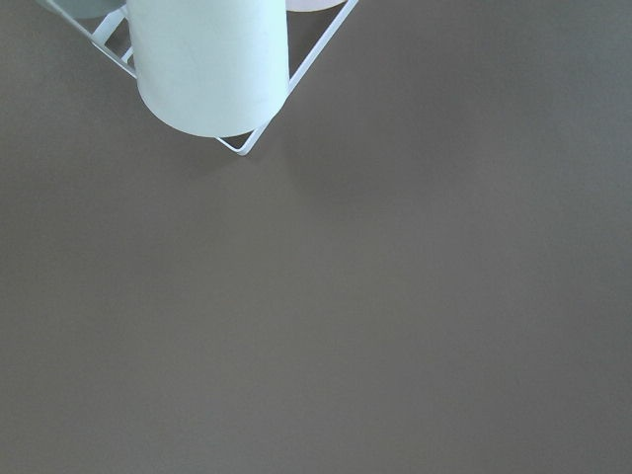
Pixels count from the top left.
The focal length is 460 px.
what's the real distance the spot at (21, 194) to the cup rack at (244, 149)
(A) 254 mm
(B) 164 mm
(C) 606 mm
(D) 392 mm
(B)
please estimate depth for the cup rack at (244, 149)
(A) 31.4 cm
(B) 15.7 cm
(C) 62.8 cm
(A)
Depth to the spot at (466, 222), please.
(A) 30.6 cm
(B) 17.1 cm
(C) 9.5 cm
(A)
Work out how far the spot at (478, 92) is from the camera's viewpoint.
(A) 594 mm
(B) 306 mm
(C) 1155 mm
(B)
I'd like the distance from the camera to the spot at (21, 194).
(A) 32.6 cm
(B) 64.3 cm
(A)
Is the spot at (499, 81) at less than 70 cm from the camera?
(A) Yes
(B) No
(A)
